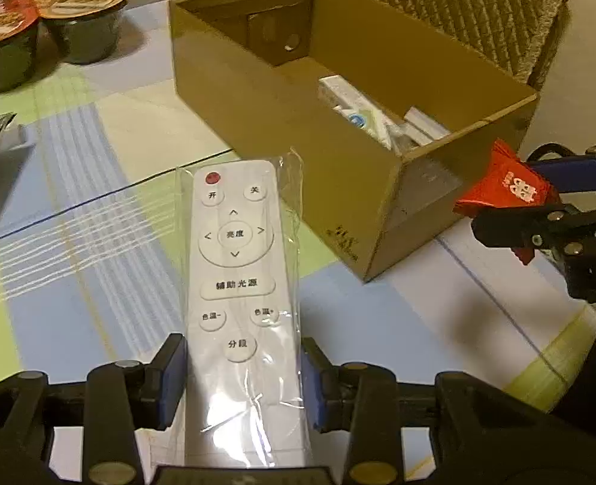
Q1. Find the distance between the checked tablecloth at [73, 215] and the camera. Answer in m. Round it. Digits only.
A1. 0.38

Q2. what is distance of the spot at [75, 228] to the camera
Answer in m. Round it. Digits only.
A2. 0.37

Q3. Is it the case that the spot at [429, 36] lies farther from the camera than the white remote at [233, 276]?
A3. Yes.

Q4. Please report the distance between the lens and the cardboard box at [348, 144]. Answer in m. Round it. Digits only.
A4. 0.30

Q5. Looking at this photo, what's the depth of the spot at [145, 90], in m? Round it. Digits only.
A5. 0.52

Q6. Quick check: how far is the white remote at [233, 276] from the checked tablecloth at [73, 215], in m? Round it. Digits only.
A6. 0.29

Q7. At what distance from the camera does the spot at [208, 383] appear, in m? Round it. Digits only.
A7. 0.14

